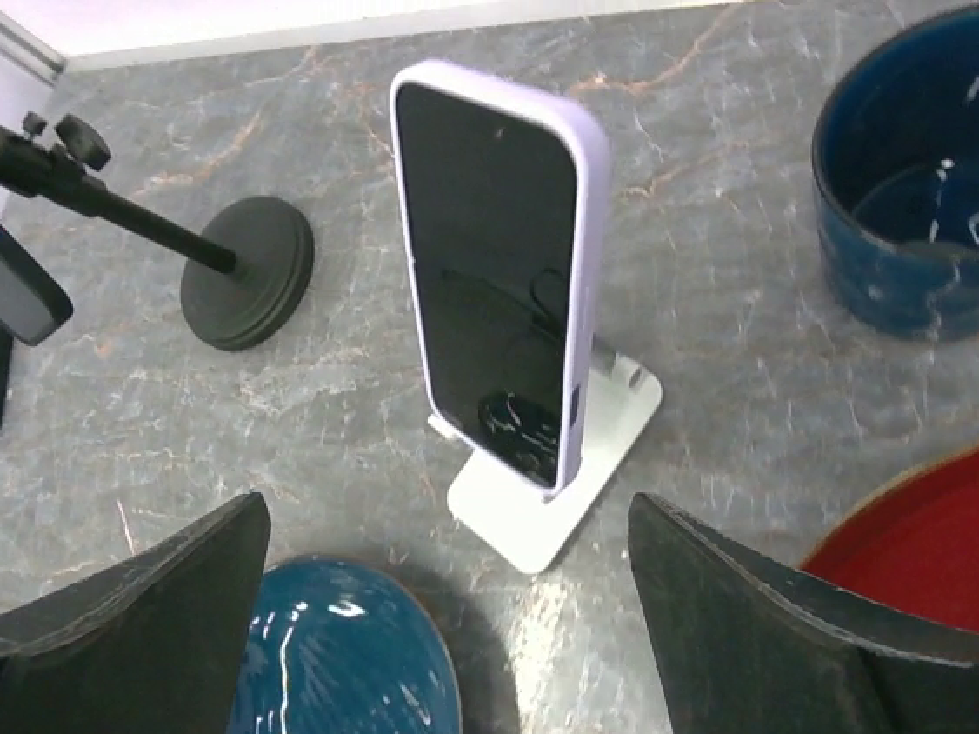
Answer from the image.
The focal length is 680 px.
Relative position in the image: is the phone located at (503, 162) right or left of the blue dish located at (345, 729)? right
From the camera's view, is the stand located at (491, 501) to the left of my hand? no
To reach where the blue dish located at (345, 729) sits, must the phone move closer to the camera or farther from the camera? farther
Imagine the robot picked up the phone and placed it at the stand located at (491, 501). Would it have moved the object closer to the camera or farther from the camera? farther
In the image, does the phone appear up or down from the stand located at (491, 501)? up
